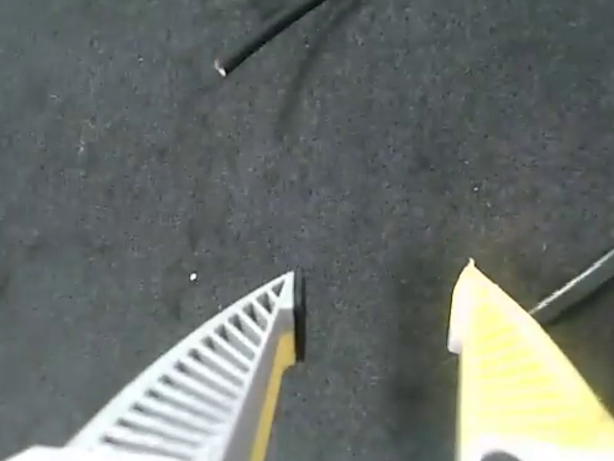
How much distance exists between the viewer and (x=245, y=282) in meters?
0.17

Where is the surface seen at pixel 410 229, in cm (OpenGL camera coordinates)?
(2.8, 0.0, -15.1)

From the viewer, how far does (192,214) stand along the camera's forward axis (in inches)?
6.87

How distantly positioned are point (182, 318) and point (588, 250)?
0.11 metres

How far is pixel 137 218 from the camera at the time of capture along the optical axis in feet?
0.59

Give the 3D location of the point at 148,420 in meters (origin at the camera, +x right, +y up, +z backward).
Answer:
(-0.023, -0.028, -0.086)

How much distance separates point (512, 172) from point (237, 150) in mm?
81

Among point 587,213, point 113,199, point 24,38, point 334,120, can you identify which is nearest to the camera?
point 587,213

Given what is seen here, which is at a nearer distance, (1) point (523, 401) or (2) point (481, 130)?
(1) point (523, 401)

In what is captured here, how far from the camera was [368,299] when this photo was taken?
15.2 cm

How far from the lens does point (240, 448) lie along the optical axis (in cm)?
8.8

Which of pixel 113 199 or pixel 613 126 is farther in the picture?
pixel 113 199

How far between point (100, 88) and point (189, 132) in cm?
4.1

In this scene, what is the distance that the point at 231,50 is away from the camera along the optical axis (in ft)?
0.59

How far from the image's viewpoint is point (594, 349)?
13.2 cm

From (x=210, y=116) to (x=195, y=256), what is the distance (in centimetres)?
4.5

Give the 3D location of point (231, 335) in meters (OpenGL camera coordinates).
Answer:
(-0.014, -0.019, -0.106)

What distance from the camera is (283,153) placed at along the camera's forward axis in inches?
6.60

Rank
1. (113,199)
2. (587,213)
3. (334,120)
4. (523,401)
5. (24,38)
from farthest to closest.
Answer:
(24,38)
(113,199)
(334,120)
(587,213)
(523,401)

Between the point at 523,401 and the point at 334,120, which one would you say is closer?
the point at 523,401

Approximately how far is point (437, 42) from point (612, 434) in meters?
0.11

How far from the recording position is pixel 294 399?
0.506ft
